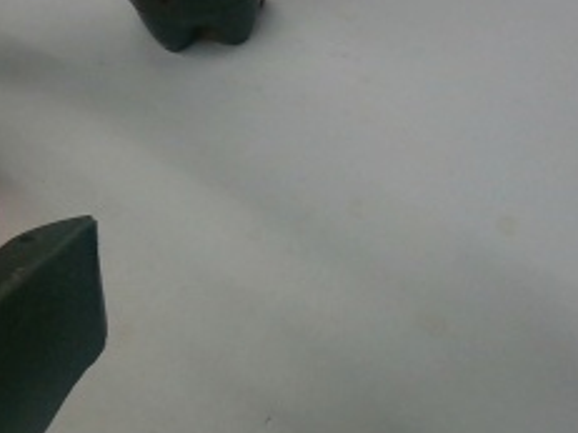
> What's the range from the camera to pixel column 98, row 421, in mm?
148 millimeters
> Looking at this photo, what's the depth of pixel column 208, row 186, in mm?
191 millimeters
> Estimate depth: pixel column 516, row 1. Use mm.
238 millimeters
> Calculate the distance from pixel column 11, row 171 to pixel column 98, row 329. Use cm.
14.6 centimeters
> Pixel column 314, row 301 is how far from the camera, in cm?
16.2 centimeters
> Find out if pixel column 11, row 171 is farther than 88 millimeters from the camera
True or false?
true
